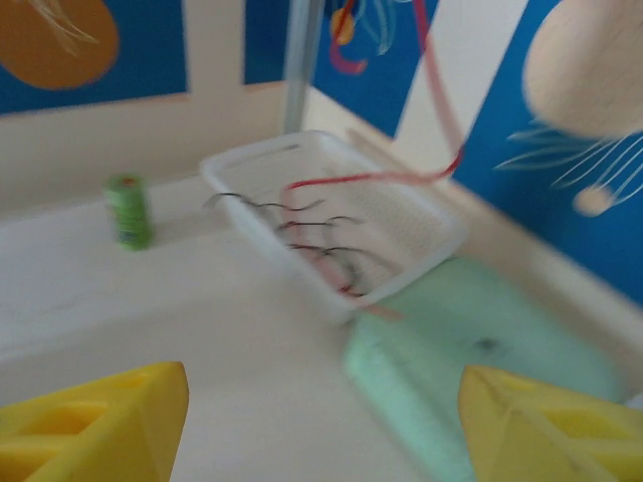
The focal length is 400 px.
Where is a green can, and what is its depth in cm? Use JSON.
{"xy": [124, 188], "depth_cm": 52.1}
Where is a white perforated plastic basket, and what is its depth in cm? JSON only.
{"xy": [407, 228], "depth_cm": 64.8}
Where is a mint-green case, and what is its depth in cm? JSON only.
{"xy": [467, 318], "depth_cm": 47.5}
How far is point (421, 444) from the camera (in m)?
0.408
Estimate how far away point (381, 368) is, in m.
0.427
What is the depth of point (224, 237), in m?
0.637
